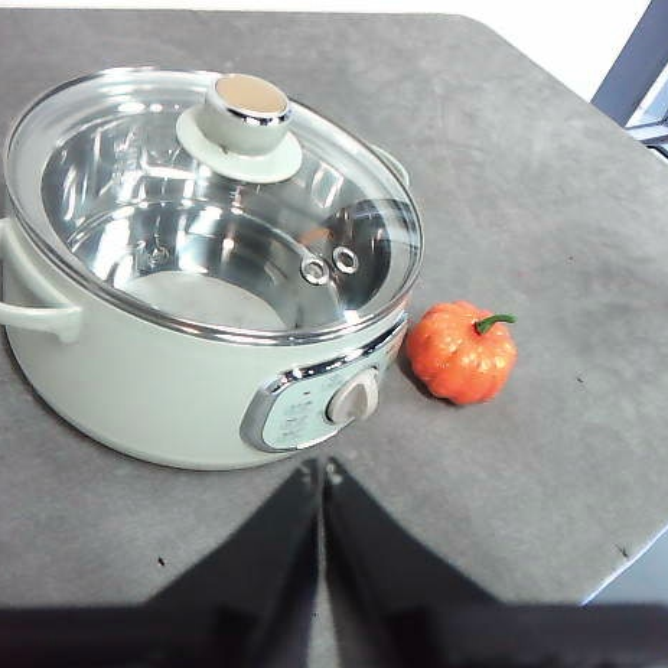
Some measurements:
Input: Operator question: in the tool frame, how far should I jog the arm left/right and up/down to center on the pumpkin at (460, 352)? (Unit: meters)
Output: Right 0.103 meters / down 0.100 meters.
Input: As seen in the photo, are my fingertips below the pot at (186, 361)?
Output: Yes.
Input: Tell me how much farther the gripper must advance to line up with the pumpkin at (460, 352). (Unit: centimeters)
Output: 33.2 centimeters.
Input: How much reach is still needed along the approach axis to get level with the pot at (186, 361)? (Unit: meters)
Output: 0.174 meters.
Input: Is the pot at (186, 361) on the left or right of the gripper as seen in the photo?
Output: Left.
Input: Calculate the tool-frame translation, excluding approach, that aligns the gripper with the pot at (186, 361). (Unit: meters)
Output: Left 0.064 meters / down 0.044 meters.
